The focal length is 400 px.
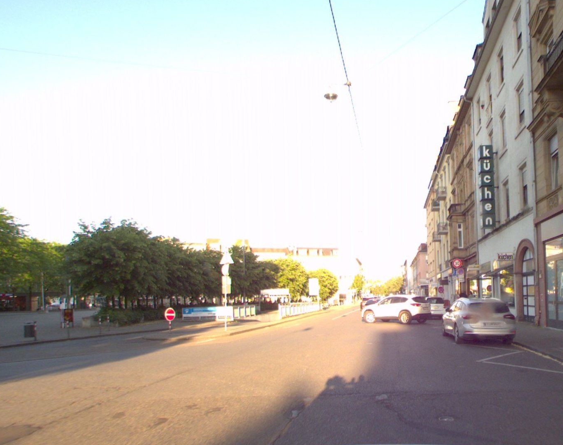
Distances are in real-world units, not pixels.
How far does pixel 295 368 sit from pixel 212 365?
2.30 m

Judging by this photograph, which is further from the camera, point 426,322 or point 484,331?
point 426,322

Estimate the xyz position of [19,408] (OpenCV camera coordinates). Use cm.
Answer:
(-374, 277, 669)

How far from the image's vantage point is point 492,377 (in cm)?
621

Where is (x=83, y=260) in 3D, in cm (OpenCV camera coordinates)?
(-1200, 271, 2944)

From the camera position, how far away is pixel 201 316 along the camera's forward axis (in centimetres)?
3654

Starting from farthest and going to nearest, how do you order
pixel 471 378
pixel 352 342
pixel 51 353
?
pixel 51 353, pixel 352 342, pixel 471 378

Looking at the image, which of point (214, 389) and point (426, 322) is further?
point (426, 322)

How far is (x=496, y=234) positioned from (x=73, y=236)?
27966mm

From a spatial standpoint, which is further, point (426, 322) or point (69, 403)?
point (426, 322)

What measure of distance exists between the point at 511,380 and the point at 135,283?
1099 inches

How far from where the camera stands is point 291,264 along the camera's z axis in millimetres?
62120

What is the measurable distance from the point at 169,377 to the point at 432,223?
56.8 meters

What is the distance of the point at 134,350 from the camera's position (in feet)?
52.3

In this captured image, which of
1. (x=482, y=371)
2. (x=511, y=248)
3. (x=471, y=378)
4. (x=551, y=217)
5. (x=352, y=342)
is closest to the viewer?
(x=471, y=378)

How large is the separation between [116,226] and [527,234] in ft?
95.8

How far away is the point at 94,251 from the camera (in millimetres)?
29204

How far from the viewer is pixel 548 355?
27.1 ft

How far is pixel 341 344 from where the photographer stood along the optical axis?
40.2ft

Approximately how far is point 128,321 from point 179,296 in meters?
11.2

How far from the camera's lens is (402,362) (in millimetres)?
8139

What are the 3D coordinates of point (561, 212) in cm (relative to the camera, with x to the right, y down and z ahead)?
(1035, -54, 1317)

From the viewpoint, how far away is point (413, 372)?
22.9 feet
